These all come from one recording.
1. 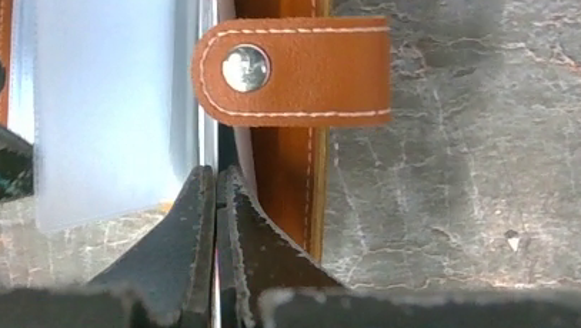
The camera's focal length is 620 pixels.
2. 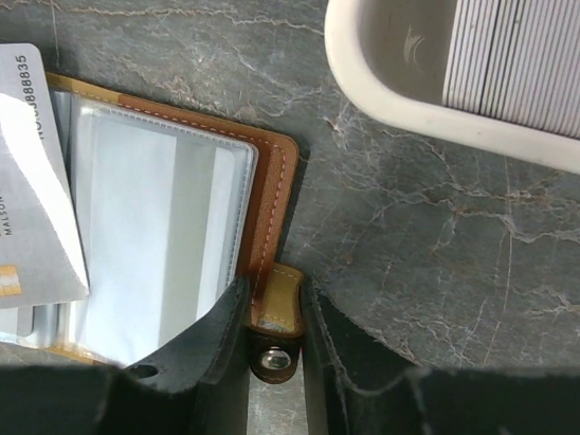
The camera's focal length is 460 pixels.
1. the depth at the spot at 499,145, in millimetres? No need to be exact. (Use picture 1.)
185
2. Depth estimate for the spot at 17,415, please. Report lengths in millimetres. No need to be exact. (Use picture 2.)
31
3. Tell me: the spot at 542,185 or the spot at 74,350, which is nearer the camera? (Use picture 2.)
spot at 542,185
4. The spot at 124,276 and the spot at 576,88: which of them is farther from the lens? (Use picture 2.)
spot at 124,276
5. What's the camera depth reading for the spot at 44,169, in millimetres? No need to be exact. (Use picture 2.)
145
